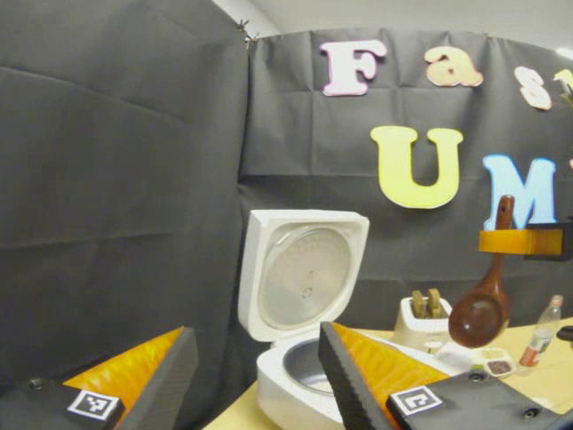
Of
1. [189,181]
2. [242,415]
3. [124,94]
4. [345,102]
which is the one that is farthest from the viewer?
[345,102]

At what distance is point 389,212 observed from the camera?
979mm

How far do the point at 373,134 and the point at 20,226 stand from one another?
1151 millimetres

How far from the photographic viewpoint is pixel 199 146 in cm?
94.1

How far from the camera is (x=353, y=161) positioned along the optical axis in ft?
3.41

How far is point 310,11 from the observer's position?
8.144ft

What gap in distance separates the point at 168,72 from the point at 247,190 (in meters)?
0.62

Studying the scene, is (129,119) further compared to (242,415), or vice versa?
(129,119)

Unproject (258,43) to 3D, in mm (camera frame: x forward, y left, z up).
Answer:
(1248, 122, 1037)

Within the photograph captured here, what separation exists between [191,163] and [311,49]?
0.88 m

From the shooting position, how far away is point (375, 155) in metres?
1.01

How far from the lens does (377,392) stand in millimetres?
82

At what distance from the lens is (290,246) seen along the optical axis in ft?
1.48

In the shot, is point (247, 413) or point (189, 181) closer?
point (247, 413)

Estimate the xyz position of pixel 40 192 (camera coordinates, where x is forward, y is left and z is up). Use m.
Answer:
(0.439, 0.525, 0.052)

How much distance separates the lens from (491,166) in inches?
33.38

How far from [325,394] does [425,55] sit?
138.5 cm

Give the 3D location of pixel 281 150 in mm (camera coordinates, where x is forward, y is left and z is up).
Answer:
(1141, 19, 301)

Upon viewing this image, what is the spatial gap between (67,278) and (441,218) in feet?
3.79

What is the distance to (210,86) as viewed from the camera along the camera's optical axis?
98.3 centimetres

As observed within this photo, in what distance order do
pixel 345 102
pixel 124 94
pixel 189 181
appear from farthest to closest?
1. pixel 345 102
2. pixel 189 181
3. pixel 124 94

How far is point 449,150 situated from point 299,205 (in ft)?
2.06
